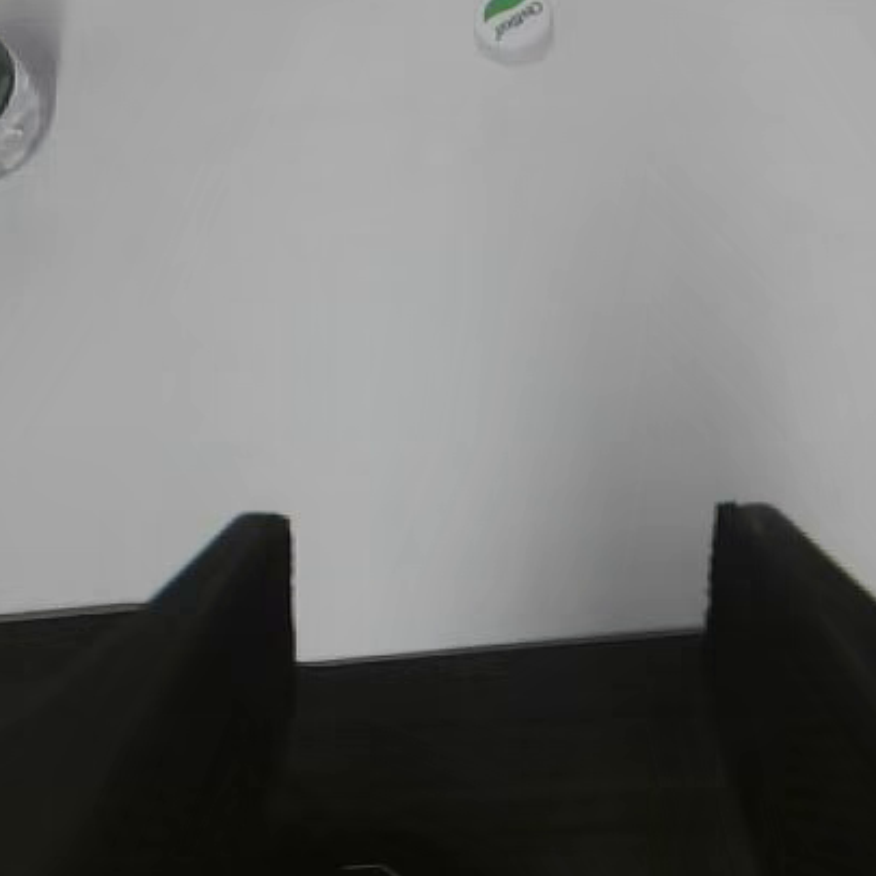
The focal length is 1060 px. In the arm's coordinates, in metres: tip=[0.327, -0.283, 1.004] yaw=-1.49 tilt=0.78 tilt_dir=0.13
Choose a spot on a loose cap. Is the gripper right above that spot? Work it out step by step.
Loose cap: pixel (513, 29)
Spot straight below the gripper: (526, 698)
Error right in the image: about 0.000 m
Error up in the image: about 0.256 m
Image right, in the arm's axes = (cos(yaw), sin(yaw)) = (cos(-1.49), sin(-1.49)) = (0.081, -0.997)
Image up, in the arm's axes = (-sin(yaw), cos(yaw)) = (0.997, 0.081)
Move = error right * image right + error up * image up = 0.000 * (0.081, -0.997) + 0.256 * (0.997, 0.081) = (0.255, 0.021) m
Target = tip + move = (0.327, -0.283) + (0.255, 0.021) = (0.582, -0.262) m
Length of the move = sqrt(0.255^2 + 0.021^2) = 0.256 m
Lined up (within 0.02 m)? 0.256 >= 0.02, so no
